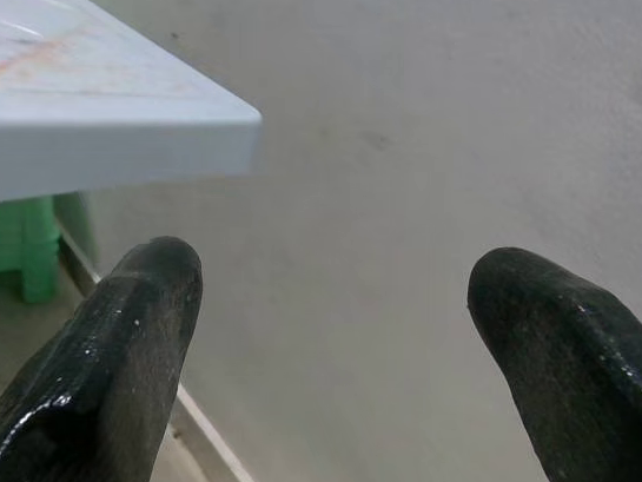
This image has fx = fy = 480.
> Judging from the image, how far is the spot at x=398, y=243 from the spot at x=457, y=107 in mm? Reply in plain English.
As the crow flies, the spot at x=398, y=243 to the spot at x=457, y=107 is 150 mm.
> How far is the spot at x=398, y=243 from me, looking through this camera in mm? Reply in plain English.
From where the picture was taken, the spot at x=398, y=243 is about 510 mm away.
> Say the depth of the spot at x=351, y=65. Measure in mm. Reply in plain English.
The spot at x=351, y=65 is at a depth of 505 mm.
